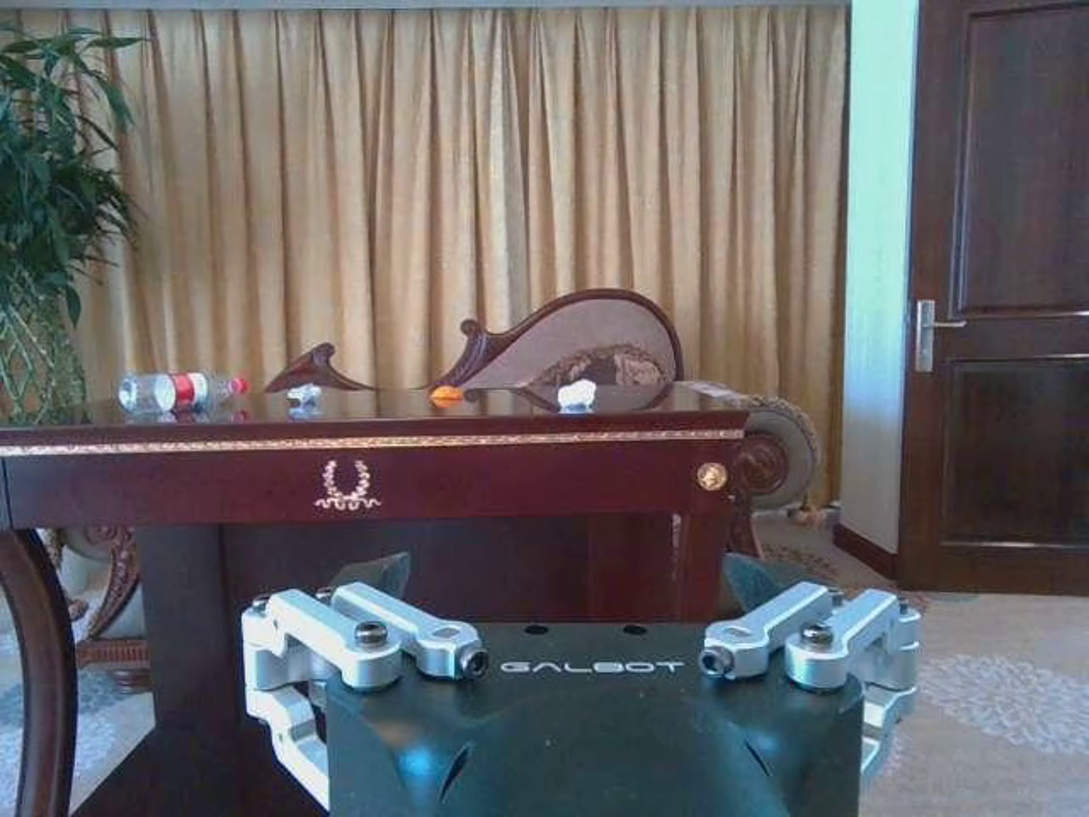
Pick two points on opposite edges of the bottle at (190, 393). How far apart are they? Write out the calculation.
Real span: about 21.1 cm
Opposite edges: (118, 393), (244, 393)
Span in pixels = 244 - 118 = 126 px
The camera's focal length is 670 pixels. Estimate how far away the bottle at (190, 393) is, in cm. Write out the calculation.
Distance = focal length * real span / span in pixels = 670 * 21.1 / 126 = 112.2 cm
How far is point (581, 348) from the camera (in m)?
2.499
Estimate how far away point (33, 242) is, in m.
2.301
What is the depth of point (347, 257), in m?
3.027
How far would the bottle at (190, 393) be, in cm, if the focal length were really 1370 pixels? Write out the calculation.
Distance = focal length * real span / span in pixels = 1370 * 21.1 / 126 = 229.4 cm
